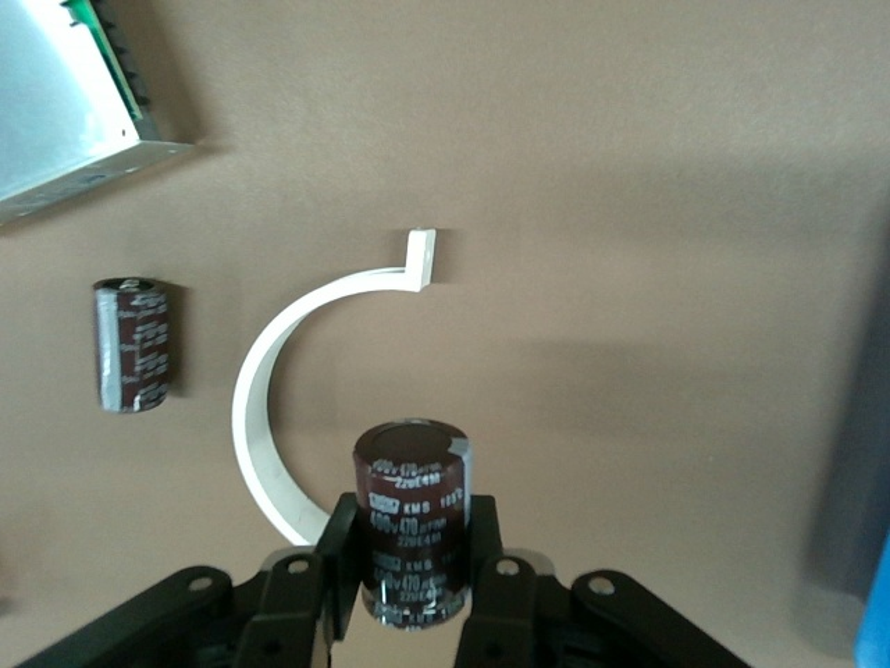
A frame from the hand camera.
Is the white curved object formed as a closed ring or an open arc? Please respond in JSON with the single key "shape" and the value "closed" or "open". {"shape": "open"}
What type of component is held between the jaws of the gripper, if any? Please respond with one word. Capacitor
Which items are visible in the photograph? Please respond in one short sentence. The photograph shows two dark brown capacitors, a white curved piece, part of a silver metal box, part of a blue object and a black gripper.
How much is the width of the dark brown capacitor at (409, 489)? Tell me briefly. I'd estimate 1.0 in.
